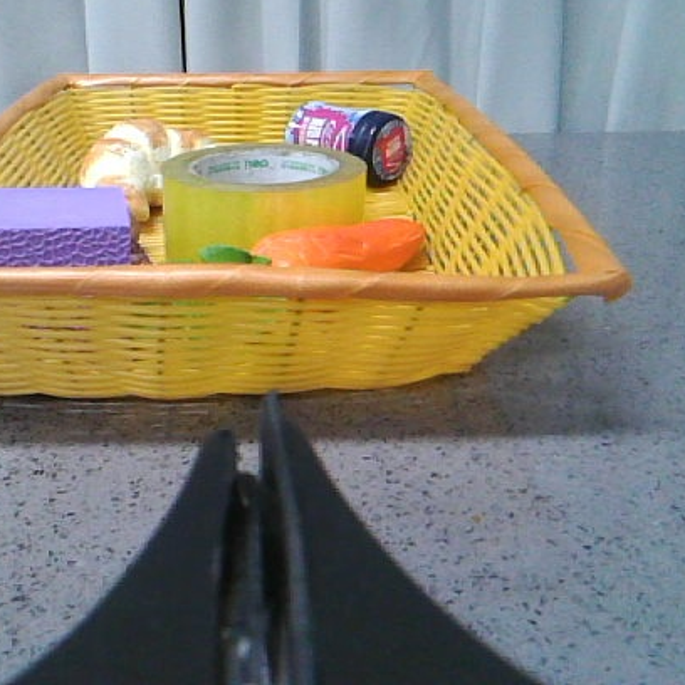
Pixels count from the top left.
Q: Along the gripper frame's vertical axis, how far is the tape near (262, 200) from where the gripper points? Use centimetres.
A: In the gripper's frame, the vertical correction needed to align with the tape near (262, 200) is 4.0 centimetres down.
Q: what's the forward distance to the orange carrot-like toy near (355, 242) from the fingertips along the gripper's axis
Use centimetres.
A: 26.5 centimetres along the approach axis.
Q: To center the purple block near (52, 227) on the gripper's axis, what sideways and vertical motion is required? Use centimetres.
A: To line the gripper up with the purple block near (52, 227) in its own frame, it should move 7.5 centimetres to the left and 2.6 centimetres down.
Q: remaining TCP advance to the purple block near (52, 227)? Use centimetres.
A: Still 19.7 centimetres.
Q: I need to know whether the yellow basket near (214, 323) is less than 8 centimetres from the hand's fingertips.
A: no
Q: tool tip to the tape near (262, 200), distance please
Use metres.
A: Around 0.286 metres to the tape near (262, 200).
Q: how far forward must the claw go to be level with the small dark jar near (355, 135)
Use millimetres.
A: The small dark jar near (355, 135): 439 millimetres.
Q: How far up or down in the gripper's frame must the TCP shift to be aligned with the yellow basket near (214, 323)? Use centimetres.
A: In the gripper's frame, the vertical correction needed to align with the yellow basket near (214, 323) is 4.7 centimetres down.
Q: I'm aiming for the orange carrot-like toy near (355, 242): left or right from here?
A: Right, no doubt.
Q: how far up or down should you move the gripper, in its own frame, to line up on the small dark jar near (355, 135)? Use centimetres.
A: The up/down move of the end effector in its own frame that lines it up with the small dark jar near (355, 135) is 4.1 centimetres down.
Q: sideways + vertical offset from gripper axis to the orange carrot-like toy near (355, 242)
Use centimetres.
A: It's 4.9 centimetres to the right and 5.5 centimetres down.
